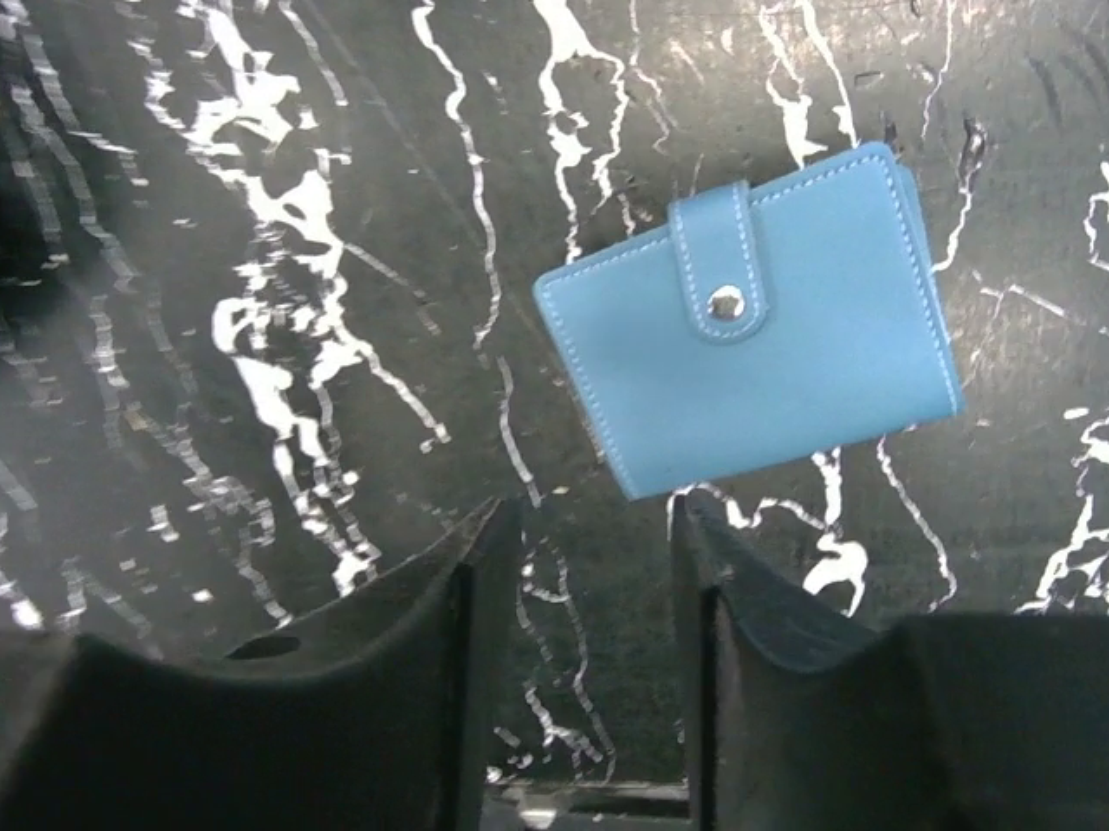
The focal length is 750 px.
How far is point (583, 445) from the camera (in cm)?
25.2
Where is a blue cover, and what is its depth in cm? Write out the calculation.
Position in the image: (718, 397)
Edges: (572, 379), (931, 273)
Apparent size = sqrt((931 - 572)^2 + (379 - 273)^2) = 374 px
Real size: about 10.4 cm
Distance from the camera = focal length * real size / apparent size = 750 * 10.4 / 374 = 20.9 cm
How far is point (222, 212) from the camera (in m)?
0.245
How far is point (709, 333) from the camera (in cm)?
21.1
